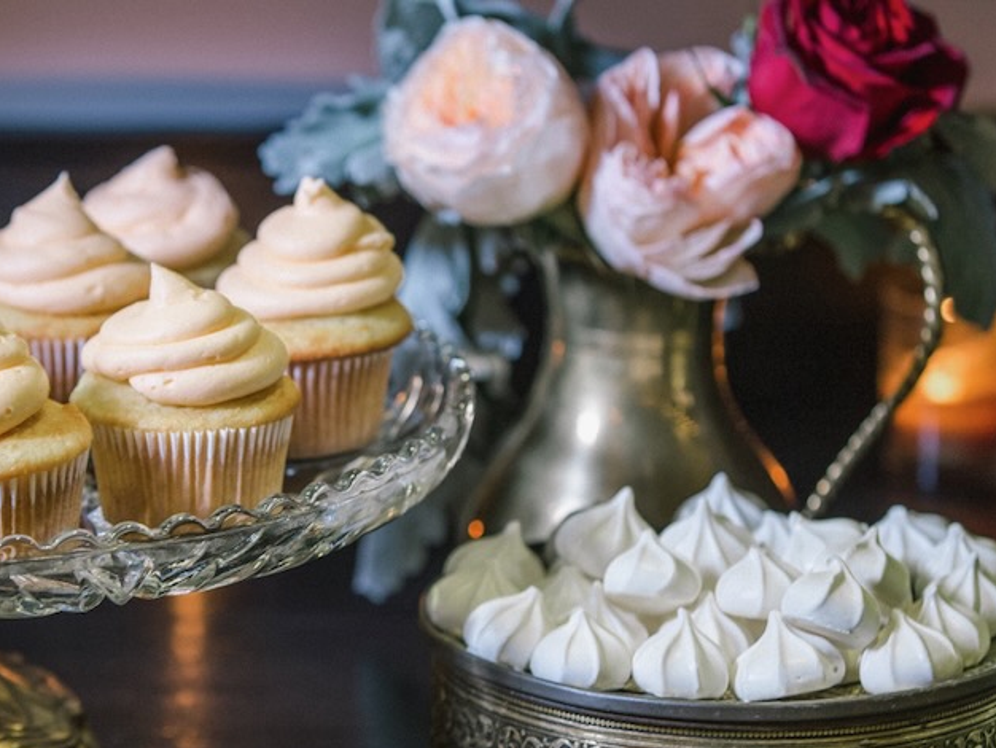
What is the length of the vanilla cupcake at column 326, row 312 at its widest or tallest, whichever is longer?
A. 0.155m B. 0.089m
B.
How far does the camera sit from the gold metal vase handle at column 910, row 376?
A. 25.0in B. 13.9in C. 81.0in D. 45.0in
D.
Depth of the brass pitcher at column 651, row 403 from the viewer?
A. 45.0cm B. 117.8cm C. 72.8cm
B.
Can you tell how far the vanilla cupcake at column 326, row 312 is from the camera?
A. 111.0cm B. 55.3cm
A.
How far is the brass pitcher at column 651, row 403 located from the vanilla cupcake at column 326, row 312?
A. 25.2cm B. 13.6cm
B.
